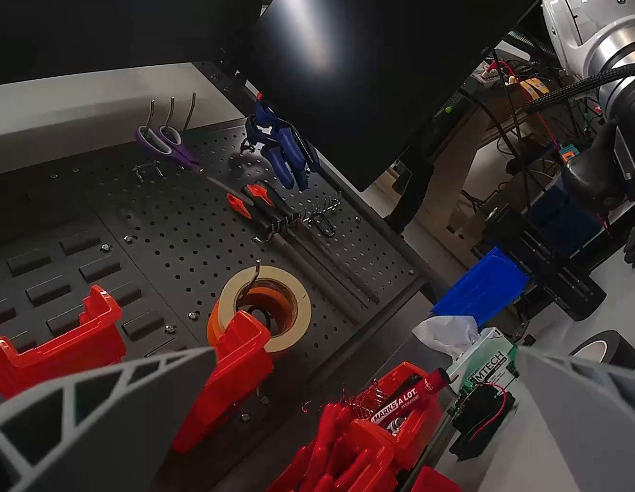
<question>Find the depth of point [164, 44]. Roughly is fine.</question>
<answer>Around 90 cm.</answer>
<question>please estimate depth for point [393, 119]
Roughly is fine.</question>
<answer>That's 75 cm.</answer>
<question>how far away is point [95, 446] from the camera in this shot
Roughly is fine.</question>
<answer>Maybe 8 cm.</answer>
<question>Need the closer of point [80, 61] and point [248, 340] to the camera.</question>
<answer>It looks like point [248, 340] is nearer.</answer>
<question>Do you think point [145, 90] or point [296, 273] is closer to the camera?</question>
<answer>It looks like point [296, 273] is nearer.</answer>
